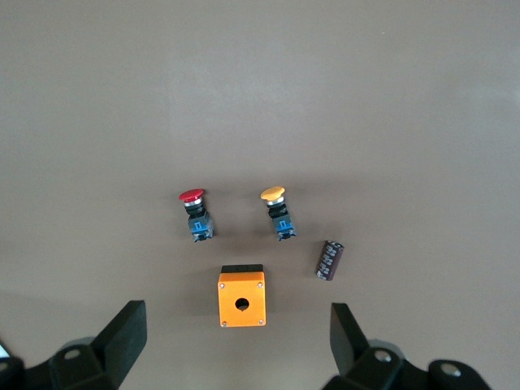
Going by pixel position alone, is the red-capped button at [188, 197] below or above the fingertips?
above
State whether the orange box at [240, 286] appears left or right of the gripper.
left
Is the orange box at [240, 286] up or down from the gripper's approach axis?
down
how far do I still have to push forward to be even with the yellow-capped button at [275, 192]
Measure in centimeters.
32.6 cm
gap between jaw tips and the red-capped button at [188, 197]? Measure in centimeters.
33.8 cm
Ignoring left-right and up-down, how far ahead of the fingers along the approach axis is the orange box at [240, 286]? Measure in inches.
12.2 in
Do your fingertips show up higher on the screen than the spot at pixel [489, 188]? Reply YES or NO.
NO
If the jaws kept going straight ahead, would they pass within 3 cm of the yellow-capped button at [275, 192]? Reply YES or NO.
NO
